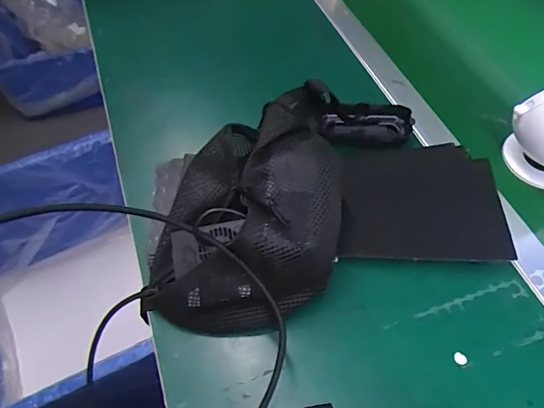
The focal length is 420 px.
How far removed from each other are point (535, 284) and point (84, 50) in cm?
137.7

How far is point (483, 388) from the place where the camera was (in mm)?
357

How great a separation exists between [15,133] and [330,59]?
1065 mm

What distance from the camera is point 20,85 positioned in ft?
4.492

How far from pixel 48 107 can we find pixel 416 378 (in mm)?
1390

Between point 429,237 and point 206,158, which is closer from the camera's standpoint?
point 206,158

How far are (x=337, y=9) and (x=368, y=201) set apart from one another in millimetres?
1100

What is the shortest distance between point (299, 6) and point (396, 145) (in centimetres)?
65.6

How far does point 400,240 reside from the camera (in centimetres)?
54.8

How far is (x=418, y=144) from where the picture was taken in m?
0.487

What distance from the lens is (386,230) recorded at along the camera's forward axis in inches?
21.26

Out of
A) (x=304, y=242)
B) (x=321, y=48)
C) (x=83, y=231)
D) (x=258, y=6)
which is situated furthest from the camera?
(x=321, y=48)

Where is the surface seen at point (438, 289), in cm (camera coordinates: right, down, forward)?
(15.7, 8.0, 39.9)

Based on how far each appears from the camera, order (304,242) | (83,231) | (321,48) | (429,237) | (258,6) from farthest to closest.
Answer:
(321,48)
(258,6)
(83,231)
(429,237)
(304,242)

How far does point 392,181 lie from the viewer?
49.4cm

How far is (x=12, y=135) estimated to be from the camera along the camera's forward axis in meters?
1.414

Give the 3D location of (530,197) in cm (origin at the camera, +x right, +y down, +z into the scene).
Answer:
(74.9, -1.8, 122.3)

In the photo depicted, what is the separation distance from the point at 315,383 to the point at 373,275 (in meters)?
0.114

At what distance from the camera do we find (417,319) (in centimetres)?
38.7

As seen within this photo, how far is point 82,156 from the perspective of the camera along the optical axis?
733 millimetres

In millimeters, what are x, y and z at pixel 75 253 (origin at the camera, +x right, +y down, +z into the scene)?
(-430, 108, 923)

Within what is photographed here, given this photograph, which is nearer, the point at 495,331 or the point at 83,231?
the point at 495,331

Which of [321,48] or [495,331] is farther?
[321,48]
